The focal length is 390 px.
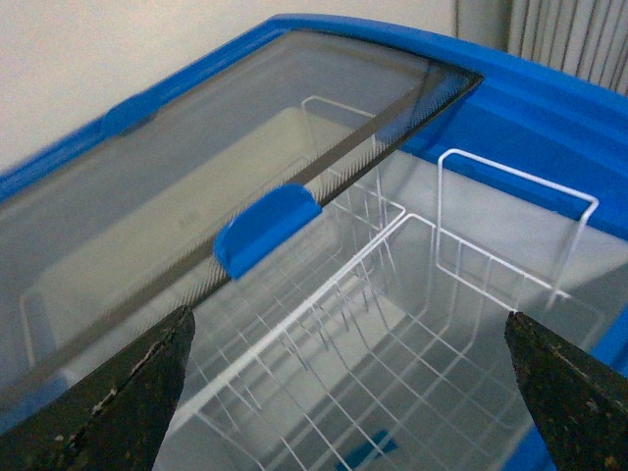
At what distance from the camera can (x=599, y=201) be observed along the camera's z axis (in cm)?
29.4

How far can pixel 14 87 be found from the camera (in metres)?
0.421

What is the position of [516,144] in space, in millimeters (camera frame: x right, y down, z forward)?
(172, -82, 330)

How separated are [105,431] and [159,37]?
1.756ft

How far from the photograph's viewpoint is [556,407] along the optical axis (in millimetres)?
82

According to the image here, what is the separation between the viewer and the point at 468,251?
43.2 cm

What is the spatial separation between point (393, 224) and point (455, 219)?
0.077m

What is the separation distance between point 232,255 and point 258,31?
1.371ft

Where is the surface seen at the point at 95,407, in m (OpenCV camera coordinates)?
(-0.037, 0.028, 0.065)

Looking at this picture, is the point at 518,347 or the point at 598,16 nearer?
the point at 518,347

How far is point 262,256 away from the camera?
0.263 metres

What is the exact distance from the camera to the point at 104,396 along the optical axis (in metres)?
0.068

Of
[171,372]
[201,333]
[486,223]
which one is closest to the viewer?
[171,372]

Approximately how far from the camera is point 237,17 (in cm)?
54.0

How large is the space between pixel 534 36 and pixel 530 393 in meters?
0.908

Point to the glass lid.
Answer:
[148,217]

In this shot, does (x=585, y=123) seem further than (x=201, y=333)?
No

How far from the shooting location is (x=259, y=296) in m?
0.664
